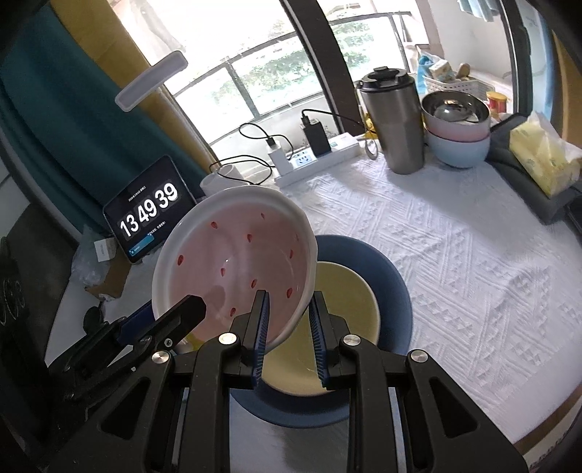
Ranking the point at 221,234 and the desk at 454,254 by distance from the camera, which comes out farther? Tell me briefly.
The desk at 454,254 is more distant.
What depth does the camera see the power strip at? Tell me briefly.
It's about 41.7 cm away.
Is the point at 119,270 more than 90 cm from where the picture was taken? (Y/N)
N.
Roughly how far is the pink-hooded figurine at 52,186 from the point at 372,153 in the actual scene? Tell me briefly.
I don't see the pink-hooded figurine anywhere in the frame.
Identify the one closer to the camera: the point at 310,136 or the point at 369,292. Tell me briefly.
It's the point at 369,292.
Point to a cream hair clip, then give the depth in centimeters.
The camera can't see the cream hair clip from here.
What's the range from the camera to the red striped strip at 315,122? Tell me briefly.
I don't see any red striped strip in this image.
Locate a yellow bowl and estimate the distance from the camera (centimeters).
358,303, 16.8 cm
